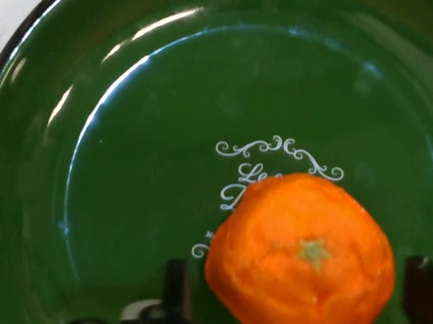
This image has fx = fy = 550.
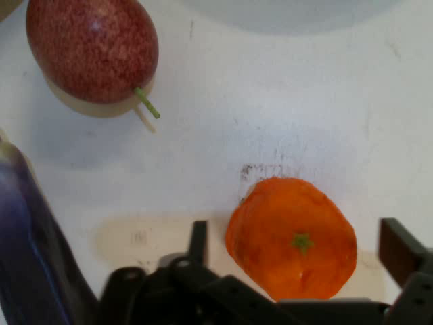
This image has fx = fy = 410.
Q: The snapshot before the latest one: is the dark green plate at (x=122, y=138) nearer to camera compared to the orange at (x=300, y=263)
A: no
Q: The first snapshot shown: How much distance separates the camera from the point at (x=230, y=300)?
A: Its depth is about 19 cm.
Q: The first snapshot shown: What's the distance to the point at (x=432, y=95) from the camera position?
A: Approximately 24 cm.
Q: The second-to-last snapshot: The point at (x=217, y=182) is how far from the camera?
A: 23 cm or so.
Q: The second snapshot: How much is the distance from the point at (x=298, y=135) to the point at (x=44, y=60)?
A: Straight line: 14 cm.
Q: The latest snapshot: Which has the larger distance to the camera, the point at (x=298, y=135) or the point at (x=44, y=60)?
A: the point at (x=298, y=135)
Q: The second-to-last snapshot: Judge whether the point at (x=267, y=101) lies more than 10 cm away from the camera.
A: yes
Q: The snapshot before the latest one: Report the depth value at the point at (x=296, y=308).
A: 18 cm from the camera.
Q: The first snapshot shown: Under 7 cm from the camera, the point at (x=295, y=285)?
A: no
